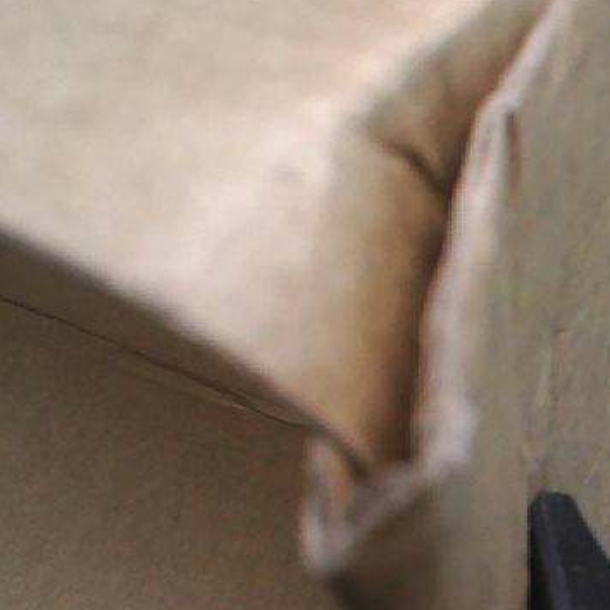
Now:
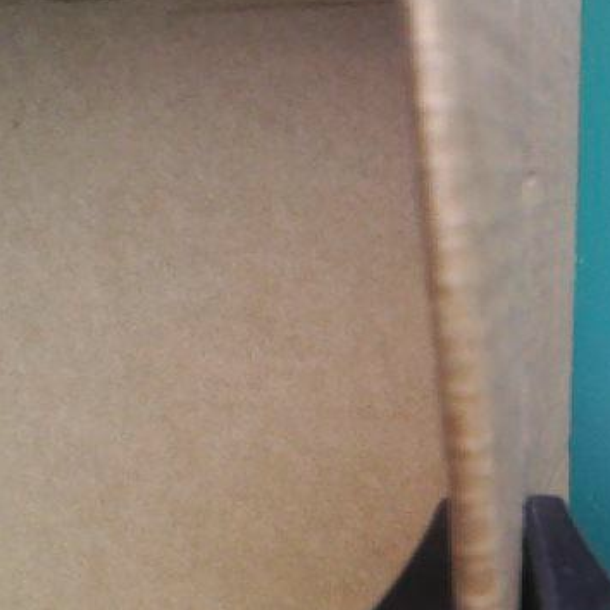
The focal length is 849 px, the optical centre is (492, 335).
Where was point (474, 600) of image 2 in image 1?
moved
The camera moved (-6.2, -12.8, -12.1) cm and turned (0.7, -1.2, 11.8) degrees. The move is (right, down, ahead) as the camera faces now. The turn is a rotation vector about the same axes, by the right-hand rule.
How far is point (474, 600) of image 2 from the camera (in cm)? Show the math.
Same point in image 1: it moved, so can't triangulate
Depth ~ 9.1 cm
